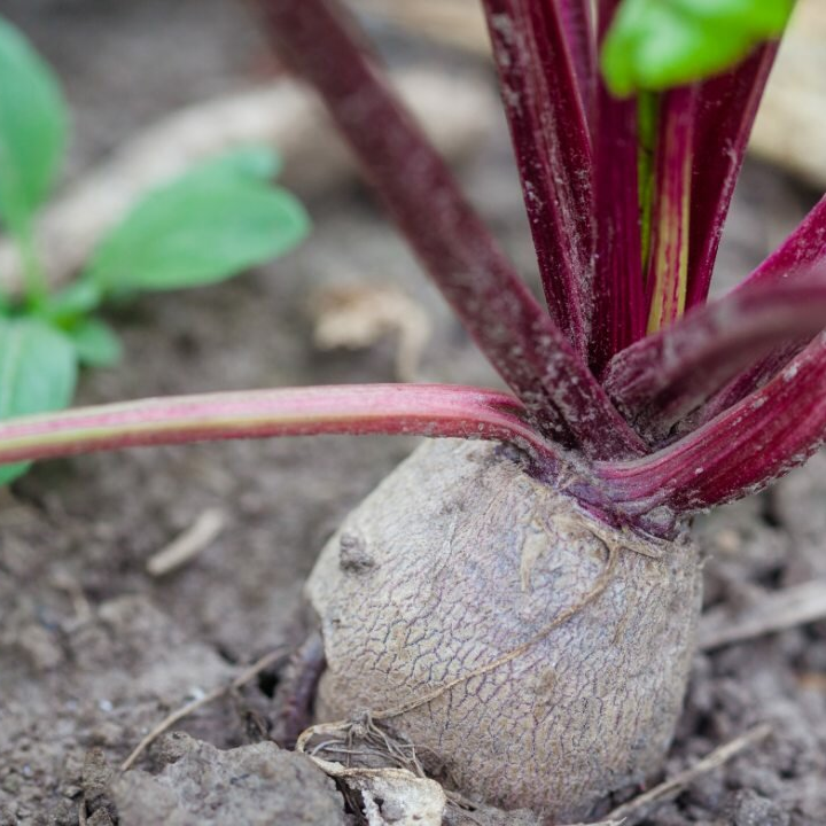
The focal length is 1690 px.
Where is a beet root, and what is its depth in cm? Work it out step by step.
Location: (506, 631)
Edge pixels: (339, 531), (671, 732)
Size in the image = sqrt((671 - 339)^2 + (732 - 531)^2) = 388 px
True size ≈ 6.6 cm
Depth = focal length * true size / size in the image = 1690 * 6.6 / 388 = 28.7 cm
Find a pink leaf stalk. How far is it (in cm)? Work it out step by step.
Location: (672, 209)
Edge pixels: (662, 327), (680, 90)
Size in the image = sqrt((680 - 662)^2 + (327 - 90)^2) = 238 px
True size ≈ 3.9 cm
Depth = focal length * true size / size in the image = 1690 * 3.9 / 238 = 27.7 cm
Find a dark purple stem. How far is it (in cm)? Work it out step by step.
Location: (721, 157)
Edge pixels: (688, 303), (764, 44)
Size in the image = sqrt((764 - 688)^2 + (303 - 44)^2) = 270 px
True size ≈ 4.6 cm
Depth = focal length * true size / size in the image = 1690 * 4.6 / 270 = 28.8 cm
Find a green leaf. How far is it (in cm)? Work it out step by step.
Location: (197, 232)
Edge pixels: (90, 264), (297, 204)
Size in the image = sqrt((297 - 90)^2 + (264 - 204)^2) = 216 px
True size ≈ 4.6 cm
Depth = focal length * true size / size in the image = 1690 * 4.6 / 216 = 36.0 cm
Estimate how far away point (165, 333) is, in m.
0.412
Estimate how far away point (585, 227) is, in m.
0.290
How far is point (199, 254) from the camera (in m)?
0.359
